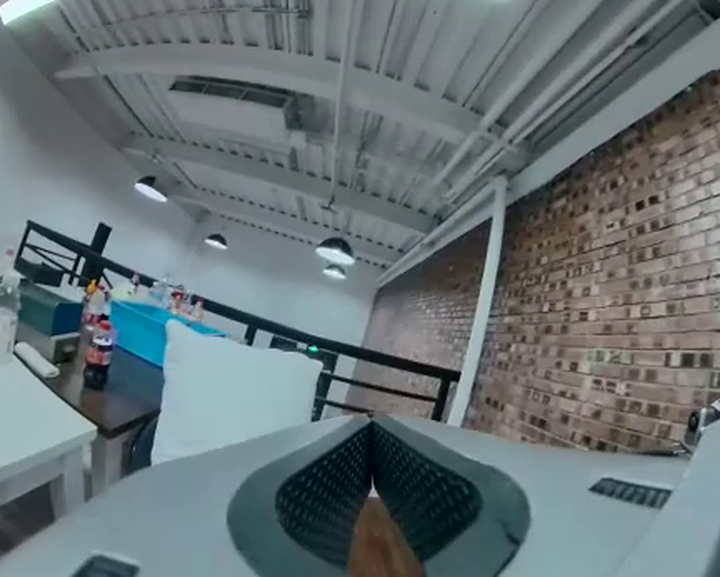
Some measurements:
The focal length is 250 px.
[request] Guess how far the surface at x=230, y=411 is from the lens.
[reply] 0.45 metres
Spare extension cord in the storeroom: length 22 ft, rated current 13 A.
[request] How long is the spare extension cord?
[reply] The spare extension cord is 22 ft long.
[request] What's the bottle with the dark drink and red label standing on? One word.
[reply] Table
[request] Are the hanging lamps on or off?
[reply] The hanging lamps are on.
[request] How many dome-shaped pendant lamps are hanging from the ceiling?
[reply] Four lamps
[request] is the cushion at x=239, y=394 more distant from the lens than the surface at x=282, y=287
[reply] No
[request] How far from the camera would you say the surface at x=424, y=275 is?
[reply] 3.46 metres
